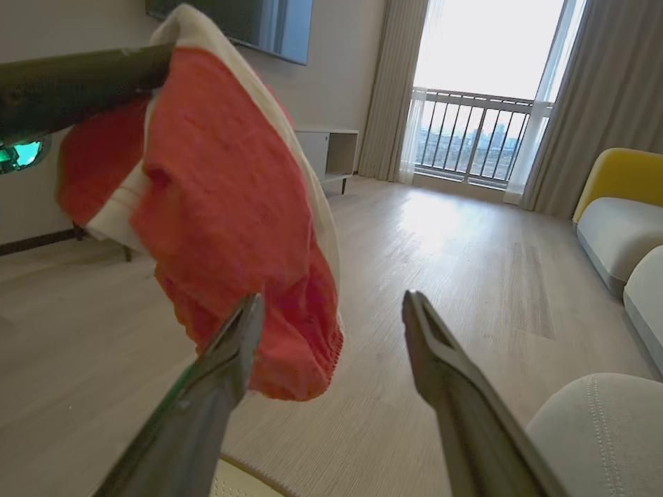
Measured from the camera, the surface at (360, 463) is 0.66 metres away.
The segment joining the surface at (546, 116) and the surface at (471, 193) has a length of 0.92 metres.
The real-world distance between the surface at (454, 42) and the surface at (135, 389) is approximately 3.73 metres.
The camera's distance to the surface at (454, 42) comes out to 3.26 metres.
Judging by eye, the surface at (471, 193) is 3.47 metres from the camera.
In this image, the depth of the surface at (135, 389) is roughly 0.76 metres.
